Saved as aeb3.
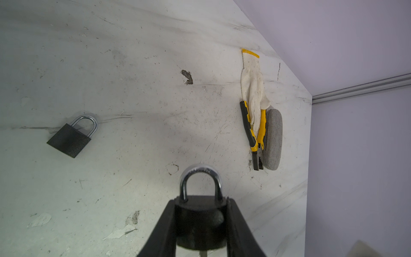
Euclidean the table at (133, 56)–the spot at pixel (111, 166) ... 6.5 in.
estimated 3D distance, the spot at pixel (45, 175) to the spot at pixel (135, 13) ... 10.1 in.
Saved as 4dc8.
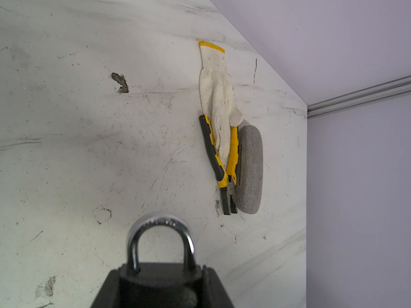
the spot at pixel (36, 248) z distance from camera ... 8.3 in.
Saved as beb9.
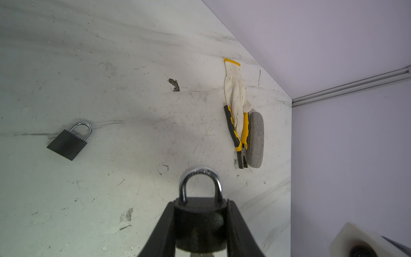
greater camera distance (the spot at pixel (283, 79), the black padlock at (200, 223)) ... The spot at pixel (283, 79).
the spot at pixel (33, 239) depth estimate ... 6.8 in.
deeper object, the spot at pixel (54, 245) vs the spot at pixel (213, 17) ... The spot at pixel (213, 17).
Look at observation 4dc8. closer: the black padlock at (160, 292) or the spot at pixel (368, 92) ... The black padlock at (160, 292).
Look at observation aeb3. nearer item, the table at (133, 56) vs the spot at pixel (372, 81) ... The table at (133, 56).
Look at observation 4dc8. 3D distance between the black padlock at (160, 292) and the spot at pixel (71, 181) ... 8.6 in.
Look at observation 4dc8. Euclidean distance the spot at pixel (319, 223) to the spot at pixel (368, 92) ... 14.2 in.
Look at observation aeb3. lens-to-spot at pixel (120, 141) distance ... 8.5 in.
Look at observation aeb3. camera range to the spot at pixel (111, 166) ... 8.2 in.
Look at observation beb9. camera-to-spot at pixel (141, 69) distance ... 11.1 in.
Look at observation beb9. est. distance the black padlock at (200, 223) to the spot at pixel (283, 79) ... 28.1 in.
